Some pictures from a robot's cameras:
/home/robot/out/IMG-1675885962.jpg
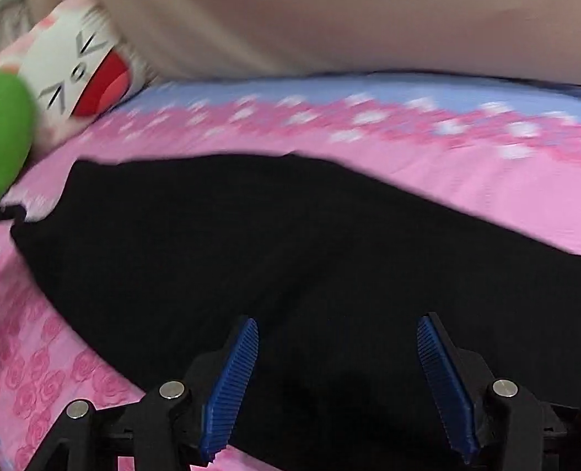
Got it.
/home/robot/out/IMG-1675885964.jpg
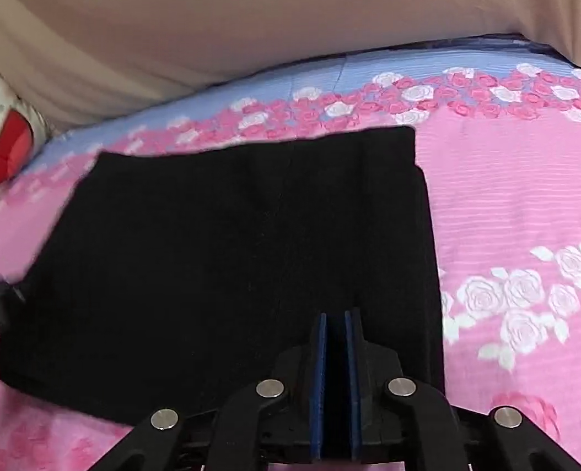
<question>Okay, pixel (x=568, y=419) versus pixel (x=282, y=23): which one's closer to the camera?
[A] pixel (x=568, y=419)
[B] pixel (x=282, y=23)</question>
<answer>[A] pixel (x=568, y=419)</answer>
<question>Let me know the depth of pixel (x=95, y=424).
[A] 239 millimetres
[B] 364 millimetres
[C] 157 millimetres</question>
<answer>[C] 157 millimetres</answer>
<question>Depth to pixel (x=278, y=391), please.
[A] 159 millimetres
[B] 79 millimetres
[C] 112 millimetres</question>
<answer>[B] 79 millimetres</answer>
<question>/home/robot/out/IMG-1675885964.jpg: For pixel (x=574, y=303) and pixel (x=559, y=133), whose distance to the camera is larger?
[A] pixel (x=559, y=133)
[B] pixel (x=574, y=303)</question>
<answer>[A] pixel (x=559, y=133)</answer>
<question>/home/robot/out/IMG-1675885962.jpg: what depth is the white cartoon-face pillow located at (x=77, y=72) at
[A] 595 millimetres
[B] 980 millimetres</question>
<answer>[A] 595 millimetres</answer>
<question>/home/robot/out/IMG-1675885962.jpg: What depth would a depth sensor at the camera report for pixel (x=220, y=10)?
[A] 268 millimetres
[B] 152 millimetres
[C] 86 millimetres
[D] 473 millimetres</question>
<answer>[D] 473 millimetres</answer>
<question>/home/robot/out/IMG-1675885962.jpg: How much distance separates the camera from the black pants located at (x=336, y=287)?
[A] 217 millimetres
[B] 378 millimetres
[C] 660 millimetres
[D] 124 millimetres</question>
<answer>[A] 217 millimetres</answer>
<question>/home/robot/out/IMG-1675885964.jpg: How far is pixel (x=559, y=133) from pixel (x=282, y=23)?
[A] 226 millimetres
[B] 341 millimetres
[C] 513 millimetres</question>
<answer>[B] 341 millimetres</answer>
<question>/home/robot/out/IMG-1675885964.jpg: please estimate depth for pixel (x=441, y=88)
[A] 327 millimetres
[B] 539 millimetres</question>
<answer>[A] 327 millimetres</answer>
